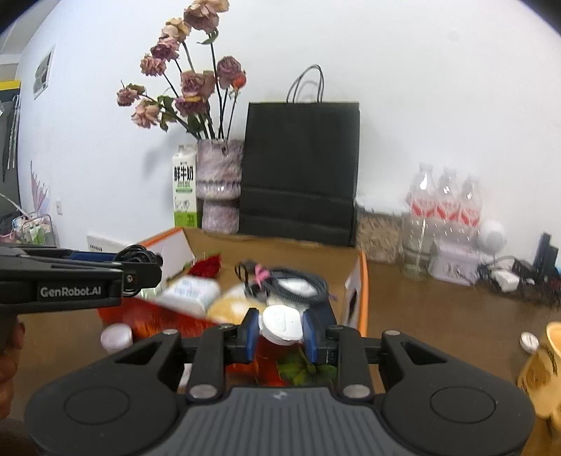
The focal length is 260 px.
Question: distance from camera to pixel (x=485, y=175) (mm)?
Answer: 470

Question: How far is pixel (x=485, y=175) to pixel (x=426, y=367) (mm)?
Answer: 651

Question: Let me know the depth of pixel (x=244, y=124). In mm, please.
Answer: 643

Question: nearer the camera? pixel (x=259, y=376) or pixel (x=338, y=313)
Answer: pixel (x=259, y=376)

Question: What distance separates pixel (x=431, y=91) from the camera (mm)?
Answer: 451

